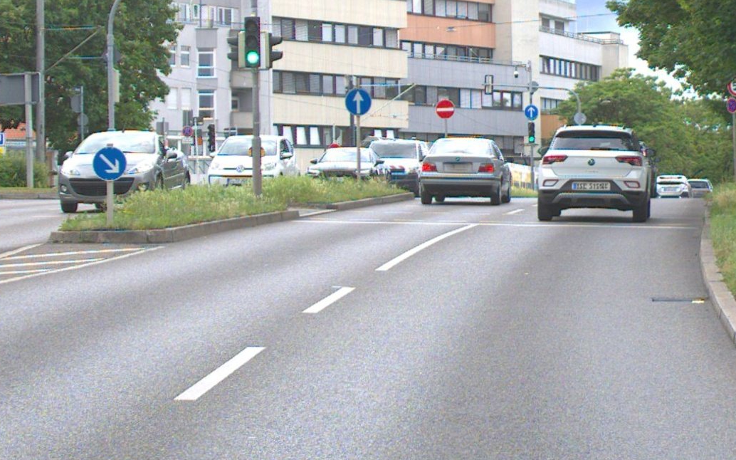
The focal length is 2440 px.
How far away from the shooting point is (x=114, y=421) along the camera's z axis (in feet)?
40.0

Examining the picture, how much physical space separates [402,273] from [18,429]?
12557mm

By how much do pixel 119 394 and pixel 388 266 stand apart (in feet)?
41.2

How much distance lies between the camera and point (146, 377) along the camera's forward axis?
47.2 feet

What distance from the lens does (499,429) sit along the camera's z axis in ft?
40.2

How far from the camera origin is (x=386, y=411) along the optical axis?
41.9ft

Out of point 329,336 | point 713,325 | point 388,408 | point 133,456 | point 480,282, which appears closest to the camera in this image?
point 133,456

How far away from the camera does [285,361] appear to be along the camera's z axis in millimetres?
15397

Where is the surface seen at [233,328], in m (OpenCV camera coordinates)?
(-0.97, 0.70, 17.69)

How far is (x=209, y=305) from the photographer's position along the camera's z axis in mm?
19674

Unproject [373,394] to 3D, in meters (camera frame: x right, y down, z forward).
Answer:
(0.03, 0.90, 13.56)

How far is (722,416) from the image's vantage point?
1282cm

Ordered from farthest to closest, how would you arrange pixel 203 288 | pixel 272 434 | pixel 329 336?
pixel 203 288 > pixel 329 336 > pixel 272 434

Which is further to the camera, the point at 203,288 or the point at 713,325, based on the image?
the point at 203,288

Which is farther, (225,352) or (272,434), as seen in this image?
(225,352)

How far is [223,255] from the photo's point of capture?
26882 millimetres

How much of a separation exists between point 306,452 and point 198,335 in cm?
587

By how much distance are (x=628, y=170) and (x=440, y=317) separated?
782 inches

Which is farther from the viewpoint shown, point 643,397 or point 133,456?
point 643,397

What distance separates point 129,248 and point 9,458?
1707 centimetres

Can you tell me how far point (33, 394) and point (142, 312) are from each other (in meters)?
5.76

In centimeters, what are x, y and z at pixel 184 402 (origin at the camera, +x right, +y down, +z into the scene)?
(-97, 91, 1299)

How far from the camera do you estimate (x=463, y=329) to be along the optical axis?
17.9m
